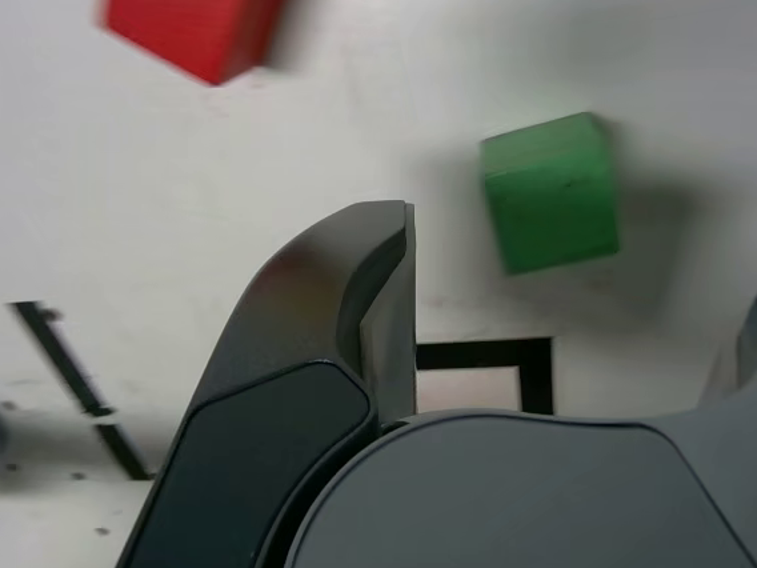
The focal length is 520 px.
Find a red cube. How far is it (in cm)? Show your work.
Position in the image: (196, 7)
Opposite edges: (99, 19), (283, 19)
Span in the image = 283 − 99 = 184 px
Actual span ≈ 5.9 cm
Depth = focal length × actual span / span in the image = 520 × 5.9 / 184 = 16.7 cm
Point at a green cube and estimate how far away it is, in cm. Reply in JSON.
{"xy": [552, 192], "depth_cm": 15.8}
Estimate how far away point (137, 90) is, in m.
0.21
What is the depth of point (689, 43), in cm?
16.9
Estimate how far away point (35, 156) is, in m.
0.23
